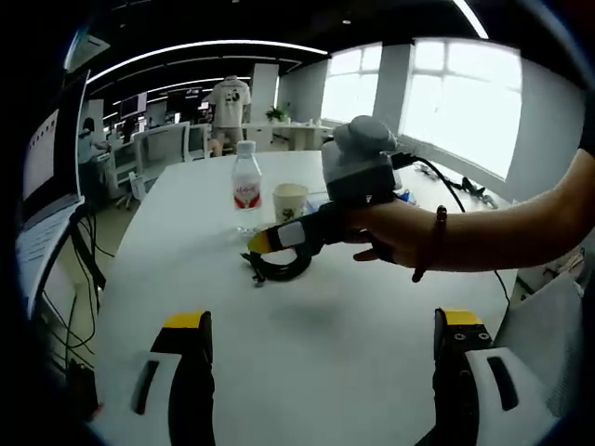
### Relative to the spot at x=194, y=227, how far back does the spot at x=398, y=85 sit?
About 185.5 cm.

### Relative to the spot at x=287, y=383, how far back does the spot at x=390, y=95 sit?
About 224.7 cm.

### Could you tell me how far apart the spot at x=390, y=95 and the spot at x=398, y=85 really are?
About 21.7 cm.

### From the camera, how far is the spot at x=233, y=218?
About 40.9 cm.

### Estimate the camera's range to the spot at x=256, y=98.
About 440.7 cm.

